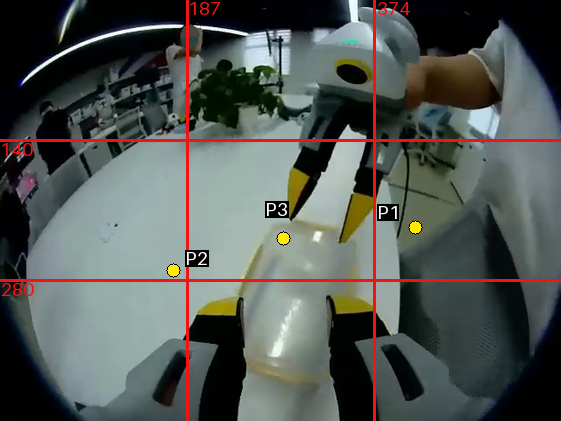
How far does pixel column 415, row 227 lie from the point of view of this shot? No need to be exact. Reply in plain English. Around 136 cm.
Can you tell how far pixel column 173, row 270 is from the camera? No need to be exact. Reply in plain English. That's 25 cm.
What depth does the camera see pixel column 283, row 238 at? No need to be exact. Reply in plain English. It's roughly 31 cm from the lens.
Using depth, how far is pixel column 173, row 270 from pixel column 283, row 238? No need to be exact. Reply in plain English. 19 cm or so.
